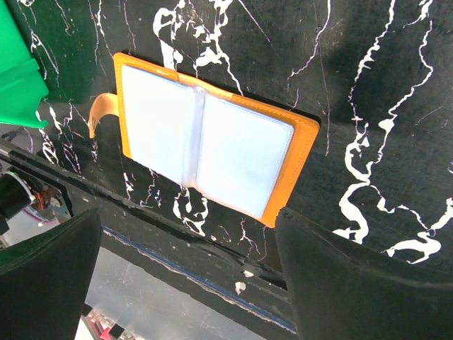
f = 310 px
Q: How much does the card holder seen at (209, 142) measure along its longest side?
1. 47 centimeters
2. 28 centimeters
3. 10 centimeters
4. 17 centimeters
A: 4
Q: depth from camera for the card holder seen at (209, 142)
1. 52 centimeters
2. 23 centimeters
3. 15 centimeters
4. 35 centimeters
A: 2
